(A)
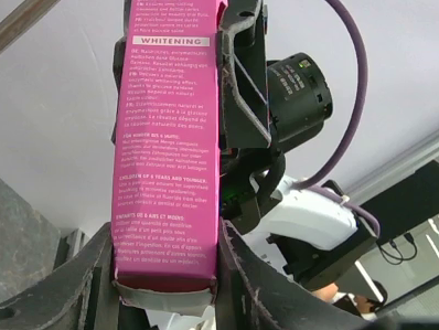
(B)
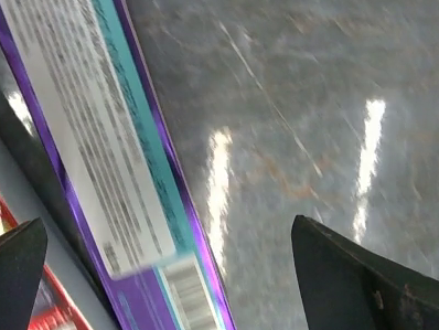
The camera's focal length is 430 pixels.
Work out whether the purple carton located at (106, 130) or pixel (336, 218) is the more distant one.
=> Pixel (336, 218)
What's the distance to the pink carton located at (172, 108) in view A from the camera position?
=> 5.4 in
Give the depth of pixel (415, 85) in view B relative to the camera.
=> 9.3 in
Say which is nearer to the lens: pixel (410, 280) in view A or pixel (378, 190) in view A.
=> Pixel (378, 190) in view A
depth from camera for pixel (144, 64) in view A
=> 5.7 in
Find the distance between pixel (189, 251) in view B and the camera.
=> 7.2 in
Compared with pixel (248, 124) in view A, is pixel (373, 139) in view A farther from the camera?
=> Yes
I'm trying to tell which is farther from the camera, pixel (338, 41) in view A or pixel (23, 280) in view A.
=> Pixel (338, 41) in view A
